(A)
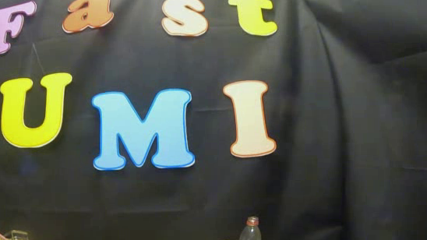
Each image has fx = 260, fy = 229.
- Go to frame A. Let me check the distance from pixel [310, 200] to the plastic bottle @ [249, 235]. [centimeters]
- around 36.3 centimeters
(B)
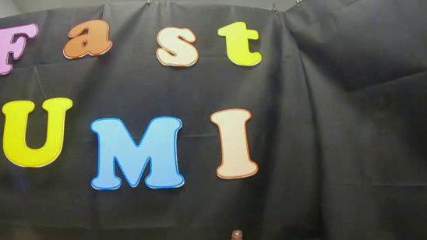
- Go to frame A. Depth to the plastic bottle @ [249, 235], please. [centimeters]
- around 58.6 centimeters
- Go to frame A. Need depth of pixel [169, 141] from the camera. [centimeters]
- around 84.6 centimeters
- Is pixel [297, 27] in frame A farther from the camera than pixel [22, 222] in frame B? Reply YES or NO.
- YES
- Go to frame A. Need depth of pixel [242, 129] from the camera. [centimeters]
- around 89.4 centimeters
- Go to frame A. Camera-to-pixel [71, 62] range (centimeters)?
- around 85.3 centimeters
